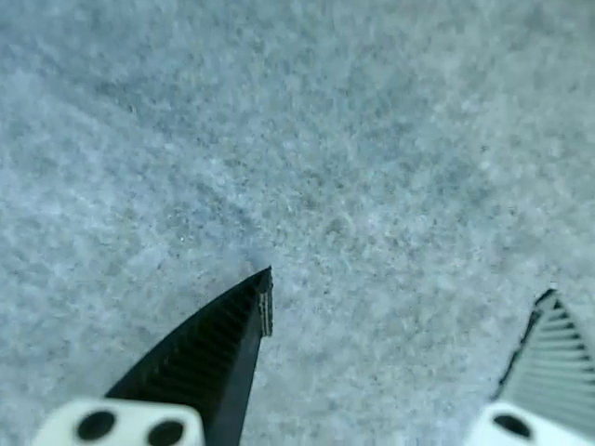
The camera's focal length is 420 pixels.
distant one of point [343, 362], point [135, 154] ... point [343, 362]
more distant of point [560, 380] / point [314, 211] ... point [314, 211]
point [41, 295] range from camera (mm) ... 128
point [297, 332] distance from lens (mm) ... 135
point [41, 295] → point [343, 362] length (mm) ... 96
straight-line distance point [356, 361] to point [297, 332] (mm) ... 23
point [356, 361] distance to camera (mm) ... 139
